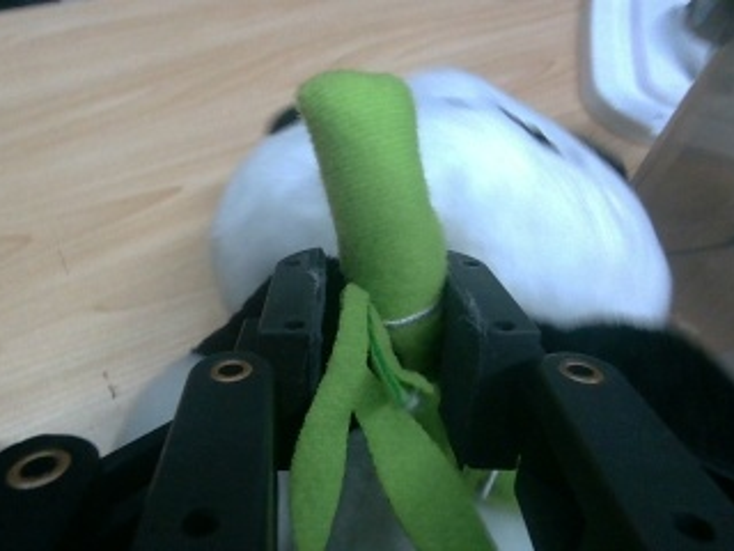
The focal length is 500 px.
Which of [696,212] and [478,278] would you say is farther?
[696,212]

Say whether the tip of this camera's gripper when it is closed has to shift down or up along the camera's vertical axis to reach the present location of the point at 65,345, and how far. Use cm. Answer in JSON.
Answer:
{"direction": "down", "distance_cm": 2.1}

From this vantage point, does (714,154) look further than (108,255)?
No

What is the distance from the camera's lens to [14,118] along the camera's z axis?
257 millimetres

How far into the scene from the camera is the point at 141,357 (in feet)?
0.64

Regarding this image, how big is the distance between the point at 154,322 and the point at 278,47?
8.39 inches

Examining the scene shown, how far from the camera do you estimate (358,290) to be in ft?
0.31

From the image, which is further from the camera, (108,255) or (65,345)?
(108,255)

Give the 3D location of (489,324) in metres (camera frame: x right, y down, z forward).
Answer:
(0.019, 0.008, 0.079)

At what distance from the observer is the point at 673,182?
0.705 ft

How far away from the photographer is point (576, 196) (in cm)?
14.1

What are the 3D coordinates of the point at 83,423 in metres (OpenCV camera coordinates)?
(-0.105, 0.055, 0.176)

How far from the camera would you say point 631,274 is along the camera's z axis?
5.08 inches

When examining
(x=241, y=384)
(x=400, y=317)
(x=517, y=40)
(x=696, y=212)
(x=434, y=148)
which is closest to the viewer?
(x=241, y=384)

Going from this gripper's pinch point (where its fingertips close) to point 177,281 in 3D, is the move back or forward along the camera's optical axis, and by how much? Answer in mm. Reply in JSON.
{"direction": "forward", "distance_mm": 102}

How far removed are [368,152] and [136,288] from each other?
16.5cm

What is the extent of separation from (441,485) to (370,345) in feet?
0.09

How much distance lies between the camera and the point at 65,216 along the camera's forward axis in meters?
0.23

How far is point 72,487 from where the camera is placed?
5.2 centimetres

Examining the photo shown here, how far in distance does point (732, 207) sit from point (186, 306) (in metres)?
0.22

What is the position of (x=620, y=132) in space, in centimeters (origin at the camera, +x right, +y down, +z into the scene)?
(15.8, -9.0, 32.4)

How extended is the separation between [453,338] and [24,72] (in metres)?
0.32

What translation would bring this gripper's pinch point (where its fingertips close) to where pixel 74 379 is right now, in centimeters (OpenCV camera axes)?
(-11.4, 3.3, 7.0)

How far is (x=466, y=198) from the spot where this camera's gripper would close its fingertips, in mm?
44

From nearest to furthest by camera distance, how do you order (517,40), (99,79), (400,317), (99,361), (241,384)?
1. (241,384)
2. (400,317)
3. (99,361)
4. (99,79)
5. (517,40)

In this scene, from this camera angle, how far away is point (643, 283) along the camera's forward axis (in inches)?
5.14
